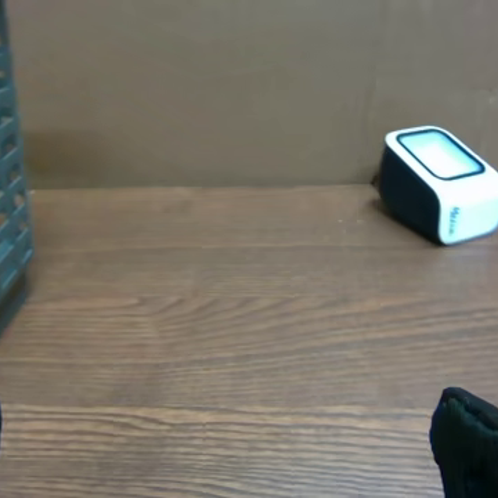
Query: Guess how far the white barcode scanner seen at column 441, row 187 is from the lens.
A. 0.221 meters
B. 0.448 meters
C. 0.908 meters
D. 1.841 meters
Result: B
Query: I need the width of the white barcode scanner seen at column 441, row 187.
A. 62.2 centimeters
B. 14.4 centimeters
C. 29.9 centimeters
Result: B
